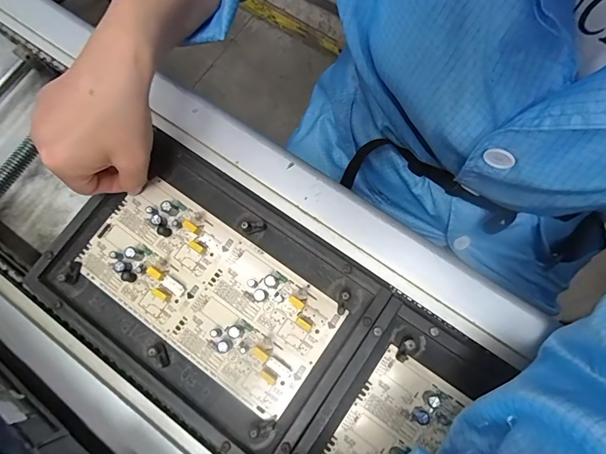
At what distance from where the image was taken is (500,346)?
28.3 centimetres

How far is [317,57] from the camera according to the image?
1.278 metres

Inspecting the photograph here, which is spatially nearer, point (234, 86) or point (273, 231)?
point (273, 231)

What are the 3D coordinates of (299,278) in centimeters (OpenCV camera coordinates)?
(-0.3, 4.3, 30.9)

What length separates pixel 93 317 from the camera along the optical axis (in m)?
0.311

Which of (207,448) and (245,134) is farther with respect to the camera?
(245,134)

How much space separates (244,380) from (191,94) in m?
0.253

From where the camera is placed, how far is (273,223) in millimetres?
313

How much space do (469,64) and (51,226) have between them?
46.9 centimetres

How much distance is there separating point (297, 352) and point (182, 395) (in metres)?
0.096

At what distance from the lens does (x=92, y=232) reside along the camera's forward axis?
329mm

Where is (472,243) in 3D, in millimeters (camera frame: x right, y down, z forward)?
(206, 20, 453)

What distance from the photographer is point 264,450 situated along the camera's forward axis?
281 millimetres

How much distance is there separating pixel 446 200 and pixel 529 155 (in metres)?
0.180

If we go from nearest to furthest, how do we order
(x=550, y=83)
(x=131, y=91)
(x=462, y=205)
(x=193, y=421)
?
(x=550, y=83) < (x=131, y=91) < (x=193, y=421) < (x=462, y=205)

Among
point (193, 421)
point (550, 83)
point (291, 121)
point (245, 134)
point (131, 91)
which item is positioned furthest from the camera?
point (291, 121)

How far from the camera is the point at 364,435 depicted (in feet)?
0.920

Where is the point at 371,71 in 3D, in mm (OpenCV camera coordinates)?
(55, -125, 299)

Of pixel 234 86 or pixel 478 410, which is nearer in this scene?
pixel 478 410

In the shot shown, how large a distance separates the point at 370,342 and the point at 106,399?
8.30 inches

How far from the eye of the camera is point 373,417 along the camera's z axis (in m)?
0.283

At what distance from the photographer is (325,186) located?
31.3cm

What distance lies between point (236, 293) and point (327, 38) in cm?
123.2
